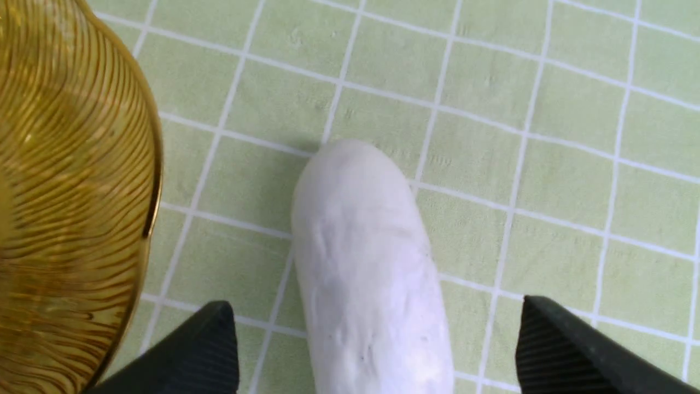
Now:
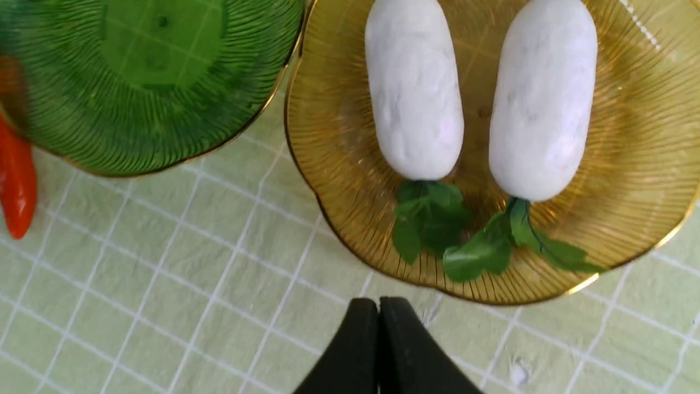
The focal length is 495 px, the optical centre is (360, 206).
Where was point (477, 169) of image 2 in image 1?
out of view
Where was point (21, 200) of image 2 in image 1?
out of view
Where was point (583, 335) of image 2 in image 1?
out of view
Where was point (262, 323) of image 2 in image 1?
out of view
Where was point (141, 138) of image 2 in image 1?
out of view
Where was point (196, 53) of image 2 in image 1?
out of view
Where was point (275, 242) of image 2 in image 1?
out of view
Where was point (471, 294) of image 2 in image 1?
out of view
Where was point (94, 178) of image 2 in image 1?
out of view
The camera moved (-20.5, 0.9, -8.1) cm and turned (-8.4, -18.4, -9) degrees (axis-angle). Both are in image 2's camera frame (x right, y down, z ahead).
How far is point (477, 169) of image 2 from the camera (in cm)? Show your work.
Same point in image 1: out of view, so can't triangulate
Estimated depth: about 32.1 cm
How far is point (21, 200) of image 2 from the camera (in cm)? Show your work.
Same point in image 1: out of view, so can't triangulate
Estimated depth: about 37.0 cm
